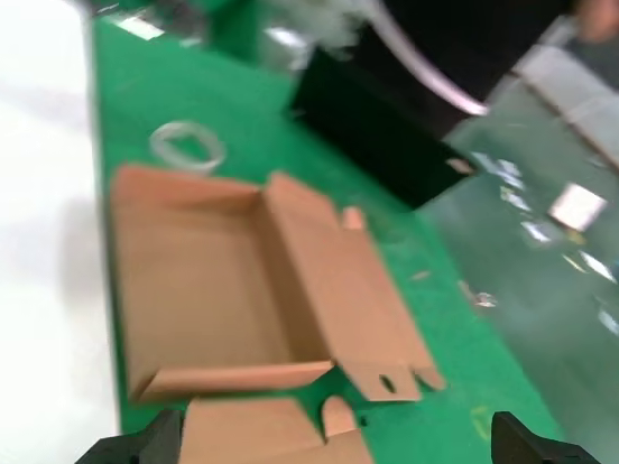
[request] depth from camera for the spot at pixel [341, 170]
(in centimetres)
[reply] about 81.6 cm
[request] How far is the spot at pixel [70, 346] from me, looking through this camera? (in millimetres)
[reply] about 356 mm
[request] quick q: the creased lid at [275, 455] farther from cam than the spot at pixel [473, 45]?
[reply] no
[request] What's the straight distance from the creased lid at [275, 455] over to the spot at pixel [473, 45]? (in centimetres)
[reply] about 102.7 cm
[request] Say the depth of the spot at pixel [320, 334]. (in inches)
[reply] about 17.7 in
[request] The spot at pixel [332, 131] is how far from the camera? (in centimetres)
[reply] about 80.9 cm
